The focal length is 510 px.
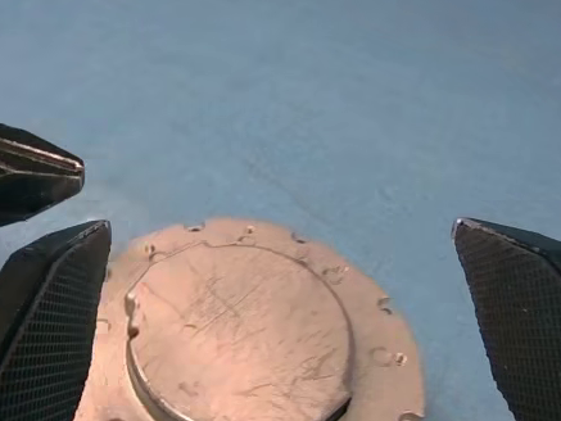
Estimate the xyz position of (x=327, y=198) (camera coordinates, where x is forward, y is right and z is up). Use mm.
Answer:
(239, 22, 6)

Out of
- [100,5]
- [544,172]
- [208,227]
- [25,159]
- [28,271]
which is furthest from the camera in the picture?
[100,5]

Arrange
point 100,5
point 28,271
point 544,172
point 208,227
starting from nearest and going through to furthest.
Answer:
1. point 28,271
2. point 208,227
3. point 544,172
4. point 100,5

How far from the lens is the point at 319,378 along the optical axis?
12.1 centimetres

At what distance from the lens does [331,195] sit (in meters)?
0.241

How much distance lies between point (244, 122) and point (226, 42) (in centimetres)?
8.3

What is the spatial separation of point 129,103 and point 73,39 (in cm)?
8.5

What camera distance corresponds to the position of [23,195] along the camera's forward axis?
121mm

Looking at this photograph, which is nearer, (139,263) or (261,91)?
(139,263)

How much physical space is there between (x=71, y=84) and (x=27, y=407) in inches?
10.05

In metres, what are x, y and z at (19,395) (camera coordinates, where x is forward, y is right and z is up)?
(0.062, -0.033, -0.024)

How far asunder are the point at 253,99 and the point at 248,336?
0.614 feet

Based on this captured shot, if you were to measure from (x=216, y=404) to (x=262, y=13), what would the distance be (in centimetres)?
30.0

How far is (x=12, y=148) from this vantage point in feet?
0.407

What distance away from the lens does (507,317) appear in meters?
0.090

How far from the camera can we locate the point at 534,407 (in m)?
0.082

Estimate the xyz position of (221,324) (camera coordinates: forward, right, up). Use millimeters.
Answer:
(127, -15, -28)

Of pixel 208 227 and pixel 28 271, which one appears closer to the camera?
pixel 28 271

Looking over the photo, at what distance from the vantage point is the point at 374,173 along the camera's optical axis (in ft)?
0.831

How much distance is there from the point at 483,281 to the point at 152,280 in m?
0.081

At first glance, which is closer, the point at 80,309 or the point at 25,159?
the point at 80,309

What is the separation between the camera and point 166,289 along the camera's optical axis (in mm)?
134

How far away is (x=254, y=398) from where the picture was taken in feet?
0.384
